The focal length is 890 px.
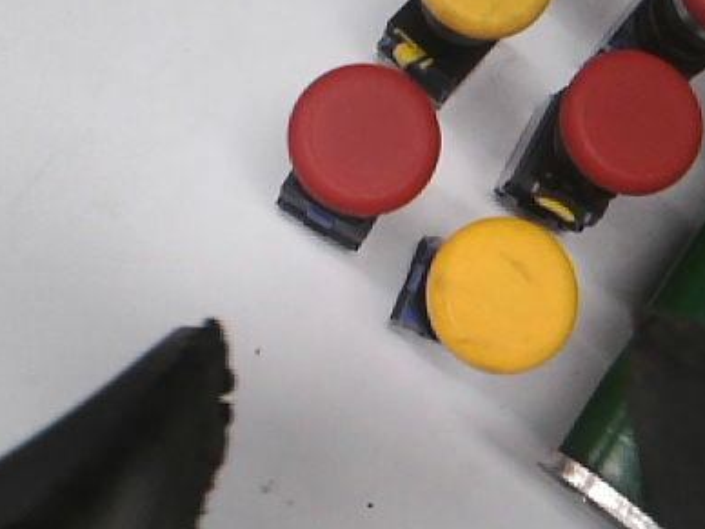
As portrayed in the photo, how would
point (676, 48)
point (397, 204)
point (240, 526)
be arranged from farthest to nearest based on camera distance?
point (240, 526), point (676, 48), point (397, 204)

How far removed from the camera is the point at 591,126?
0.22m

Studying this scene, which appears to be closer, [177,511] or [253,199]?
[177,511]

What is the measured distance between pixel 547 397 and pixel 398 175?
0.363 ft

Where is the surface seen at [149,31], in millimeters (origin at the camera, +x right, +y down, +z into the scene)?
(-66, -76, 292)

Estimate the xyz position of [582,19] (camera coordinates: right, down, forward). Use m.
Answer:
(0.081, -0.086, 0.304)

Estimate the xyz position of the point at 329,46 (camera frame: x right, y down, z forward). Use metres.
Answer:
(-0.008, -0.073, 0.297)

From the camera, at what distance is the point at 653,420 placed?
110 millimetres

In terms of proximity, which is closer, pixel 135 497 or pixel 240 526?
pixel 135 497

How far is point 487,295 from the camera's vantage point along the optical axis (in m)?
0.22

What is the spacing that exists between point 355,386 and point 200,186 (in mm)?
80

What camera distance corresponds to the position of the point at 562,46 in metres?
0.30

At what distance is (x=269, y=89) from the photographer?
294 millimetres

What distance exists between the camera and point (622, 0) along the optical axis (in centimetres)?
30.5

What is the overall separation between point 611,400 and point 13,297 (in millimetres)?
177

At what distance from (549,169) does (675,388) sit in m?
0.16

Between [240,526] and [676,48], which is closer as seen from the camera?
[676,48]

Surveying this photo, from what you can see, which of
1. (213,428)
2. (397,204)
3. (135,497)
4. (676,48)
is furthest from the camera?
(676,48)

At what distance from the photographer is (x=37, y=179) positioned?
285 mm

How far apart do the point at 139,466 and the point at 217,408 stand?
2.4 centimetres

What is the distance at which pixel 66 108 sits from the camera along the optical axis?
0.944 feet

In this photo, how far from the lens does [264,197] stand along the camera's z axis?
291 millimetres

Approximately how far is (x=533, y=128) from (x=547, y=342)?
9.1 cm
